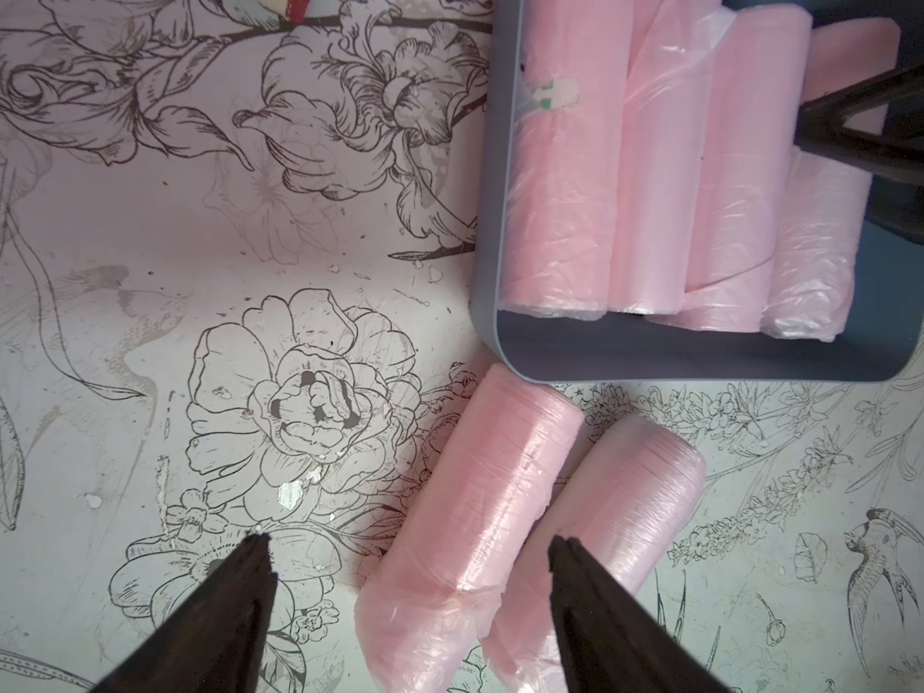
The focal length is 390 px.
Q: Is the roll near (430,598) less than 10 cm from where the fingers end?
A: yes
